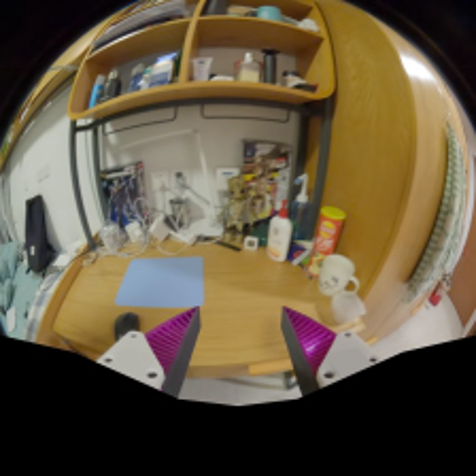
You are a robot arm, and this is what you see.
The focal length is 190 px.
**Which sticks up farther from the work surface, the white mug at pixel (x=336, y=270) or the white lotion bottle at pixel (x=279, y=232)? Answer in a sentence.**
The white lotion bottle is taller.

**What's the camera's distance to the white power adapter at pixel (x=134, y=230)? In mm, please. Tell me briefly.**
Approximately 674mm.

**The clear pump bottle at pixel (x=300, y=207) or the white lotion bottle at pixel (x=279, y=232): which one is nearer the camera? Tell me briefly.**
The white lotion bottle.

